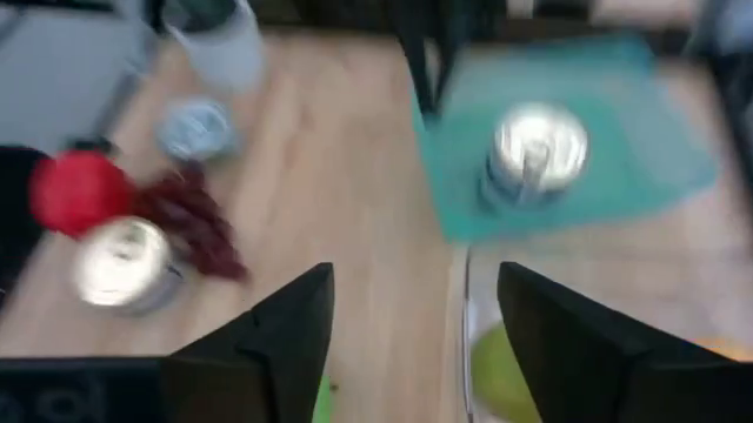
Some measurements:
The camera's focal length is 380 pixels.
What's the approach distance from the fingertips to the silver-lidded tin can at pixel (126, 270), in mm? 192 mm.
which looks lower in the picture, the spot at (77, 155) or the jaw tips The jaw tips.
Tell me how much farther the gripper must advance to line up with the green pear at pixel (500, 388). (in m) 0.119 m.
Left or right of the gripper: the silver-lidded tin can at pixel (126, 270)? Left.
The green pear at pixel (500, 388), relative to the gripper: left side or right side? Right.
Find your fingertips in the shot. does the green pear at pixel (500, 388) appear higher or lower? Lower.
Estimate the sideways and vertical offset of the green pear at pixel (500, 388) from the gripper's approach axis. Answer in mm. Right: 79 mm, down: 163 mm.
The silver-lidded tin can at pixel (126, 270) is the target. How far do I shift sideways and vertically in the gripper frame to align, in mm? Left: 231 mm, down: 106 mm.
